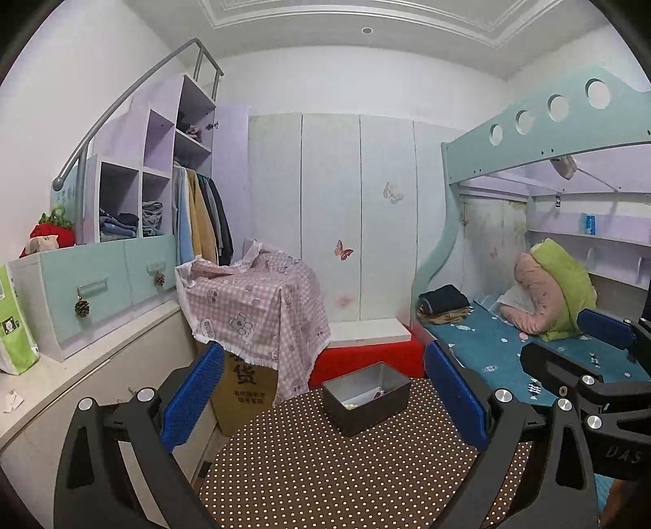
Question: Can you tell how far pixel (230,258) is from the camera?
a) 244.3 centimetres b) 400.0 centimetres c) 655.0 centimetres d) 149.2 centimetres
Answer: d

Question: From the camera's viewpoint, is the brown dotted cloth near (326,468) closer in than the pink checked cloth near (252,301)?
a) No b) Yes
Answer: b

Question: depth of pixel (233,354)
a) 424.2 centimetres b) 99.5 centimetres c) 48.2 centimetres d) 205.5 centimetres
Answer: b

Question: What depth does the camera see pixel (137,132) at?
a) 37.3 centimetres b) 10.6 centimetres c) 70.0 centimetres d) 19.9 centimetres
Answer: c

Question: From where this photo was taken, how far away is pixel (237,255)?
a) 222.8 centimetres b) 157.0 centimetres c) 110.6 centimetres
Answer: b

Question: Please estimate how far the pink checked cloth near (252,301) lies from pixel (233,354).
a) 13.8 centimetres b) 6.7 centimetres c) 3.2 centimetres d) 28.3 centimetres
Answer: d

